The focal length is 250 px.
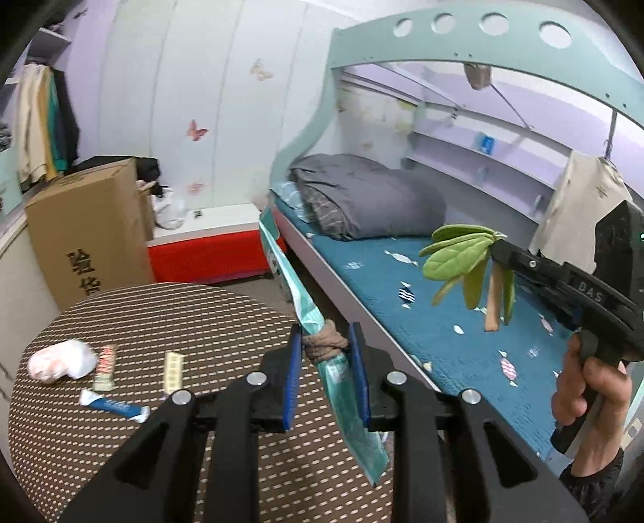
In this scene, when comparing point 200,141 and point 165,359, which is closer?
point 165,359

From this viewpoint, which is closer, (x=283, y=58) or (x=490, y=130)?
(x=283, y=58)

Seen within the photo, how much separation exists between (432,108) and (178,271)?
7.184ft

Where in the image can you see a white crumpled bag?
(60, 358)

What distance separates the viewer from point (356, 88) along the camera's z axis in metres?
1.38

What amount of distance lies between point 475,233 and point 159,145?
150.6 cm

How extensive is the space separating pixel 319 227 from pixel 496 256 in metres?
1.10

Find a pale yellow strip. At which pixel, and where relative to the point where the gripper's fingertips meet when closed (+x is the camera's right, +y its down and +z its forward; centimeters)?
[173,370], offset (-18.4, 9.1, 11.2)

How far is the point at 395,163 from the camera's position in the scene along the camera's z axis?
6.278ft

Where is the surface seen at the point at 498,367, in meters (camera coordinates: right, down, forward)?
(0.607, 0.345, 0.650)

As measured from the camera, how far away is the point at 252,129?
1271mm

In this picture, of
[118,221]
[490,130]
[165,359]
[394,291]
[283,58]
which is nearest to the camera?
[165,359]

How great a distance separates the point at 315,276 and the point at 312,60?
4.389 ft

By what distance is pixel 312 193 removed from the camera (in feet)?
4.07

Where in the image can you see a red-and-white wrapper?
(105,366)

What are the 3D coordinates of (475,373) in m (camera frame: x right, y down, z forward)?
(0.483, 0.334, 0.628)

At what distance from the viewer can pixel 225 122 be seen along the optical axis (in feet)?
3.82

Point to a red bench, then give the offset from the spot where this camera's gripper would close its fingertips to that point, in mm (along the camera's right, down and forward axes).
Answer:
(209, 250), offset (-607, -131, 1079)

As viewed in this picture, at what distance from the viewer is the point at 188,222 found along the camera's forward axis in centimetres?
121.8

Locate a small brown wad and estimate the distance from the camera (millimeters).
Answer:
(324,346), 110 millimeters

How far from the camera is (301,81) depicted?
120.8 cm

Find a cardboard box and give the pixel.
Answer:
(88,229)

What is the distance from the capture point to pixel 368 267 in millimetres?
1052
